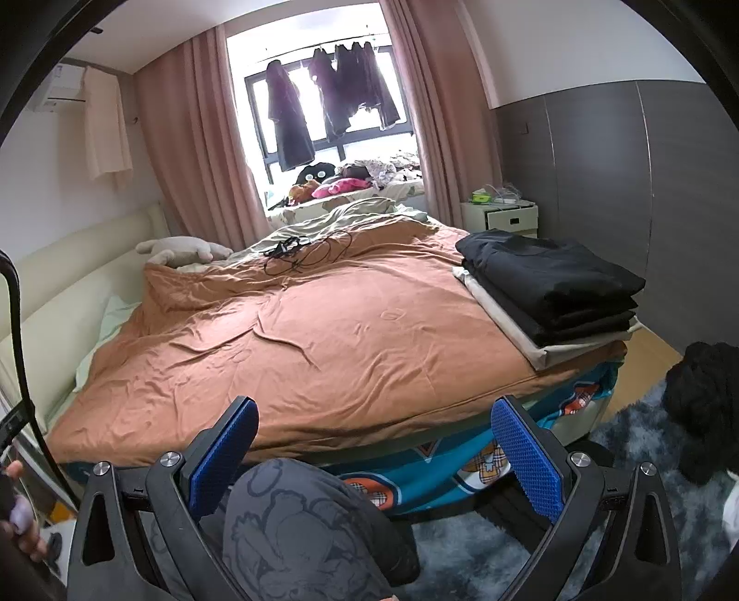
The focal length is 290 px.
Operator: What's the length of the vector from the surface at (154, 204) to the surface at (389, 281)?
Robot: About 6.5 feet.
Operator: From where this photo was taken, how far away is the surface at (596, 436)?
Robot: About 2.0 feet.
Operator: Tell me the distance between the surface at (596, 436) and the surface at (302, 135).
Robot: About 8.6 feet.
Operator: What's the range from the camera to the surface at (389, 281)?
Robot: About 2.9 feet.
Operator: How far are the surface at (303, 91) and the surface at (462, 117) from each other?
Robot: About 4.8 feet.
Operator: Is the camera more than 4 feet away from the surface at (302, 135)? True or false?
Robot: True.
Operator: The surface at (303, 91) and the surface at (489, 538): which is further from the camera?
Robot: The surface at (303, 91).
